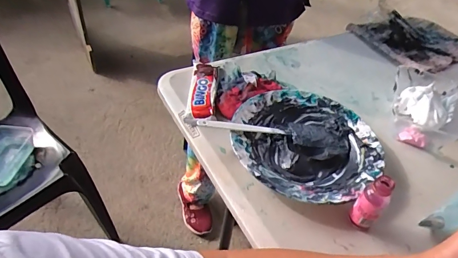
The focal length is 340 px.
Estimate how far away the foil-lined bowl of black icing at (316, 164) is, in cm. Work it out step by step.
Opposite edges: (231, 119), (383, 169)
Actual span ≈ 24.5 cm
Span in pixels = √((383 − 231)² + (169 − 119)²) = 160 px
Depth = focal length × actual span ÷ span in pixels = 340 × 24.5 ÷ 160 = 52.1 cm
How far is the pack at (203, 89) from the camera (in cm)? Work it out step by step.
Opposite edges: (205, 63), (199, 118)
Actual span ≈ 9.5 cm
Span in pixels = √((205 − 199)² + (118 − 63)²) = 55 px
Depth = focal length × actual span ÷ span in pixels = 340 × 9.5 ÷ 55 = 58.7 cm
